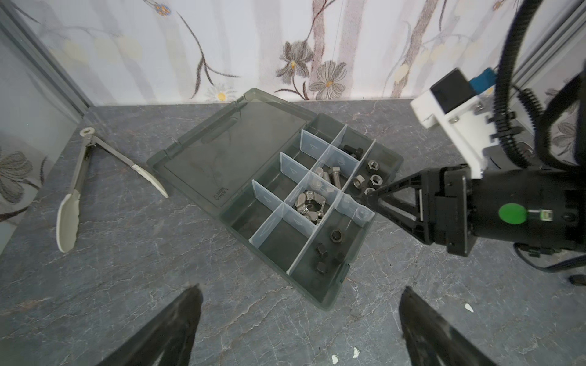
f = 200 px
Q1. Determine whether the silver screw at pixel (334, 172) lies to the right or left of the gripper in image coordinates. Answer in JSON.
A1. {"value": "right"}

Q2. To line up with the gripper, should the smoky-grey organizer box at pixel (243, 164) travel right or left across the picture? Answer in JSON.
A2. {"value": "right"}

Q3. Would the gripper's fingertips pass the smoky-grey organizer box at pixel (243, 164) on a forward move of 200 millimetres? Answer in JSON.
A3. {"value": false}

